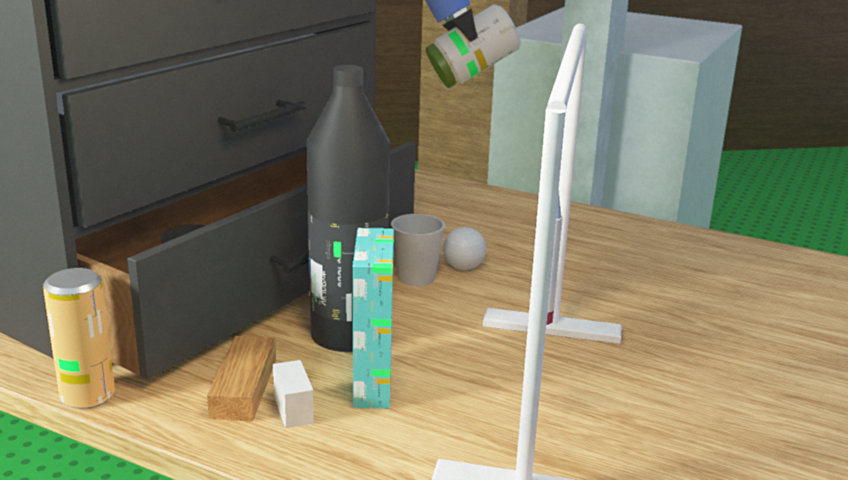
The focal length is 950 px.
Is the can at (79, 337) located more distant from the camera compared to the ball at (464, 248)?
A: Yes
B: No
B
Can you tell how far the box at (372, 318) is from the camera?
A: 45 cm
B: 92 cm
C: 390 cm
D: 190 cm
B
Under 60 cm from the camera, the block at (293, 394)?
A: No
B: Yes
A
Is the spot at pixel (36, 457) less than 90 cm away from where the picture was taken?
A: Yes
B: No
B
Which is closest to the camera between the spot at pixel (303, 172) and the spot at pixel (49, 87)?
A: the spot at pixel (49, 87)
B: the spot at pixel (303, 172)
A
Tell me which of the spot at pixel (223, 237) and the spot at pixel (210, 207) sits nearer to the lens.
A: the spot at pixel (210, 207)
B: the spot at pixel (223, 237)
B
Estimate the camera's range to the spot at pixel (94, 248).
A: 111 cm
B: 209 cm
A
